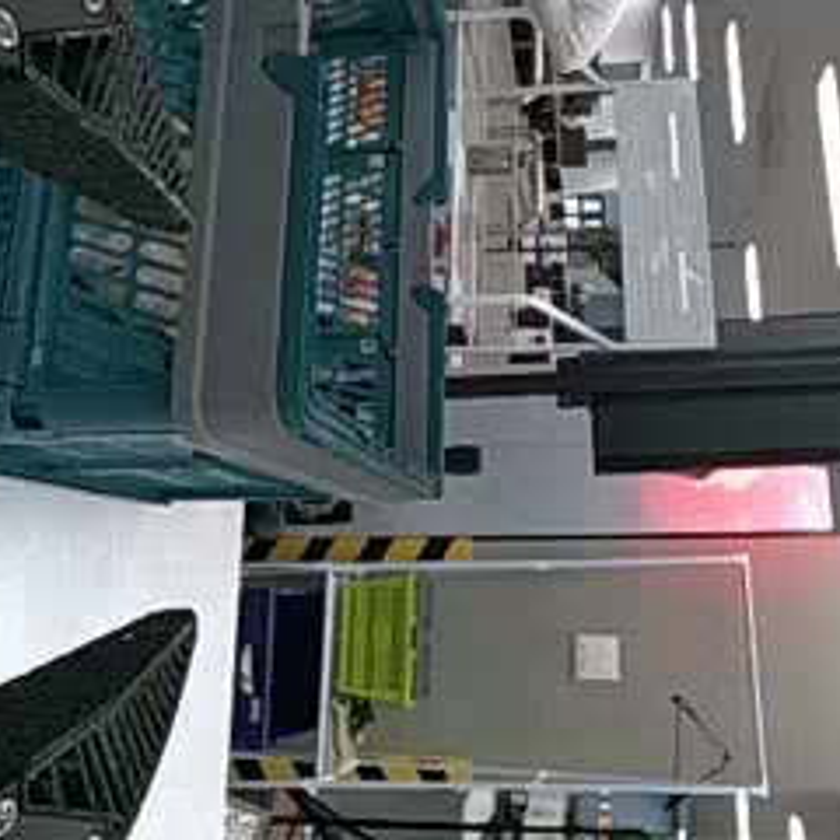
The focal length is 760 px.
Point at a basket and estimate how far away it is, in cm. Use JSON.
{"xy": [379, 600], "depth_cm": 202.6}
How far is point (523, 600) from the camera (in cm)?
228.1
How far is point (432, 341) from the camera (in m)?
0.633
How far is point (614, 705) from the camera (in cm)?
216.9
